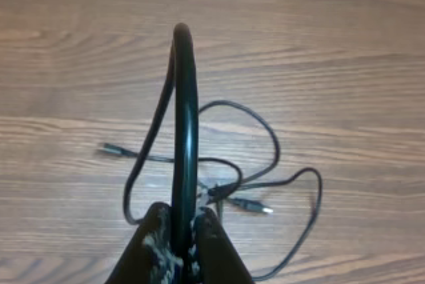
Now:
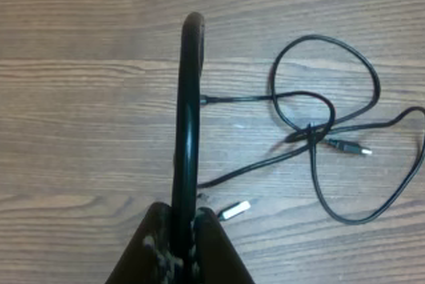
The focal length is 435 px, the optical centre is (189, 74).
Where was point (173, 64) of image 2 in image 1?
[90, 124]
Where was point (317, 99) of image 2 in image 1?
[222, 163]
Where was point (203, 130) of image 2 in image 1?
[116, 188]
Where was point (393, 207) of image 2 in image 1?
[292, 263]
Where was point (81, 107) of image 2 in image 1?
out of view
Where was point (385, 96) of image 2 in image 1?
[284, 159]
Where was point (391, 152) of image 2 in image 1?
[289, 211]
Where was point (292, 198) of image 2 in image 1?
hidden
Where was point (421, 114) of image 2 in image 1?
[314, 174]
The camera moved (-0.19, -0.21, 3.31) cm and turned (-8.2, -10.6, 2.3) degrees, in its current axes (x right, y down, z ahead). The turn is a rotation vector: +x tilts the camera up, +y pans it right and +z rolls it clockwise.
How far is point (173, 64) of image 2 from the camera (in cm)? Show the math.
Same point in image 1: (90, 124)
Lens distortion: small
Without the rotation = (90, 124) rotated by (8.2, 10.6, -2.3) degrees = (173, 63)
Parallax in y = 63 - 64 = -1 px, too small to triangulate
Depth ≈ 53.3 cm
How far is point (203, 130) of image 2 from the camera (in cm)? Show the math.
Same point in image 1: (116, 188)
Lens distortion: small
Without the rotation = (116, 188) rotated by (8.2, 10.6, -2.3) degrees = (201, 123)
Parallax in y = 123 - 130 = -7 px, too small to triangulate
Depth ≈ 51.0 cm
